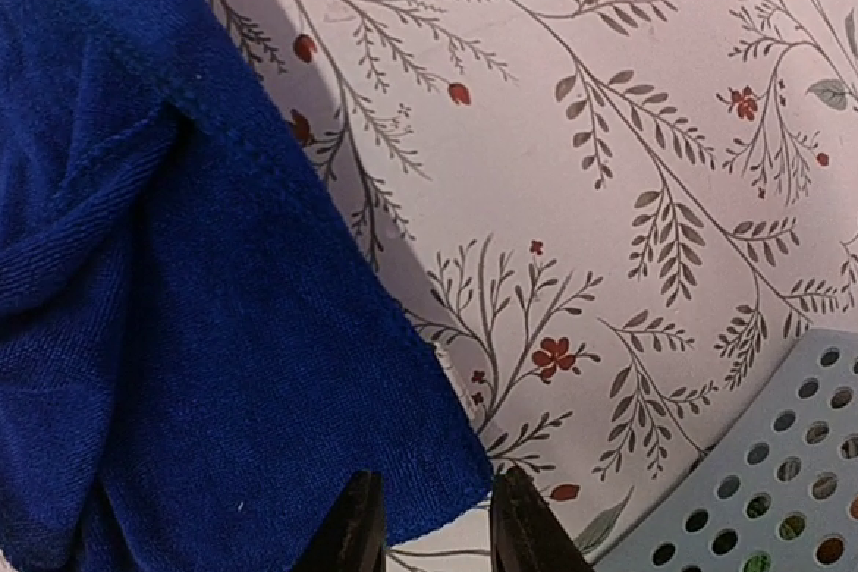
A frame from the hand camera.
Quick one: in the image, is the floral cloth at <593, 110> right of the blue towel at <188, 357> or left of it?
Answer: Right
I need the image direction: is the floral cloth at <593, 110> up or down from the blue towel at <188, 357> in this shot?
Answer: Up
